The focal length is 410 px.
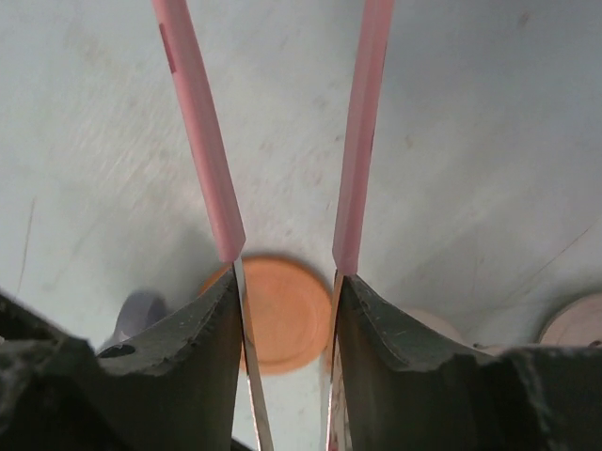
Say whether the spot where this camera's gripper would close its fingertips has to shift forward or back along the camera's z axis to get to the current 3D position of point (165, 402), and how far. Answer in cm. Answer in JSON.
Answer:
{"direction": "back", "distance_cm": 9.1}

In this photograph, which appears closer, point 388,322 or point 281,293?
point 388,322

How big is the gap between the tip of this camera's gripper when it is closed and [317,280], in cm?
10.3

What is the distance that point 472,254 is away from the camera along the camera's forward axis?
24.8cm

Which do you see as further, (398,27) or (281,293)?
(281,293)

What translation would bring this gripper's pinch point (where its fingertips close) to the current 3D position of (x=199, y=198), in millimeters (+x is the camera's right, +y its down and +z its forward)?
(-54, -34, 84)

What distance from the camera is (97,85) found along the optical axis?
0.207m

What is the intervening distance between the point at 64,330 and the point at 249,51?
8.66 inches

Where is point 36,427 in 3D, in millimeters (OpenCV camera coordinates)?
(-23, 18, 35)

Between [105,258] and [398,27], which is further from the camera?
[105,258]

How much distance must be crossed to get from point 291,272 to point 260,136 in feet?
0.271

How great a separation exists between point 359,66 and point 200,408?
17.9 cm

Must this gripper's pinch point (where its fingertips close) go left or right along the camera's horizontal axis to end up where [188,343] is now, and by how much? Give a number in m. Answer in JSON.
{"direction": "left", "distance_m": 0.018}

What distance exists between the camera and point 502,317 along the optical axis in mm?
266

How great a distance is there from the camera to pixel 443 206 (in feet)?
0.772

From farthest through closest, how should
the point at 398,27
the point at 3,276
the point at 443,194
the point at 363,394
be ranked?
the point at 3,276, the point at 443,194, the point at 398,27, the point at 363,394

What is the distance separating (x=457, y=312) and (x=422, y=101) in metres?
0.137

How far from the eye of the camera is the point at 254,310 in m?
0.255

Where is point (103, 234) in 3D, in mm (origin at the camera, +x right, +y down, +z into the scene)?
(-119, 5, 241)

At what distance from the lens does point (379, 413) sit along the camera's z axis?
0.242 ft

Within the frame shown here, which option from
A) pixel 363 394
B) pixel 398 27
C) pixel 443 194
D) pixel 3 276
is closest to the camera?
pixel 363 394

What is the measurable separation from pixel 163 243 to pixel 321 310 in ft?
0.347

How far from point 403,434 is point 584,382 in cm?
3.4

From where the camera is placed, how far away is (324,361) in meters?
0.277

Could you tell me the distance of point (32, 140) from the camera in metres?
0.218

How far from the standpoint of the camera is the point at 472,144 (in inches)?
8.71

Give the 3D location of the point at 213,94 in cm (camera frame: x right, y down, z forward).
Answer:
(-4.6, -6.8, 21.0)
